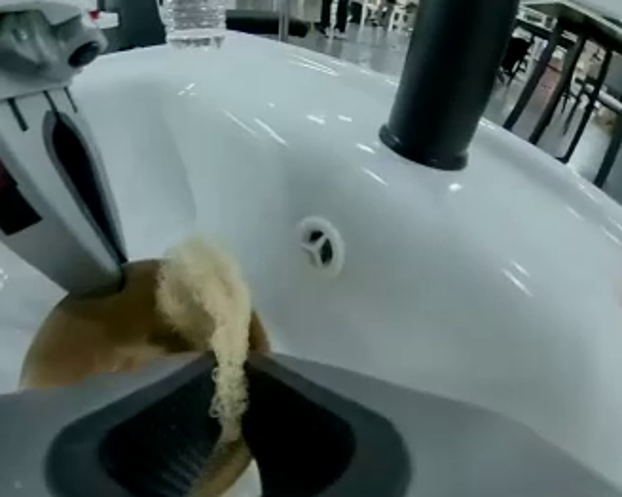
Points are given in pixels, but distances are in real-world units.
- How far are point (154, 95) and point (420, 31) from each other?
- around 0.186 m
- How far away does point (423, 74) sit from the point where this was shot?
- around 0.109 m
- Is point (346, 251) more distant from the camera than 0.093 m?
- yes
- Give the depth of point (420, 31) relative to the camera.
- around 0.102 m
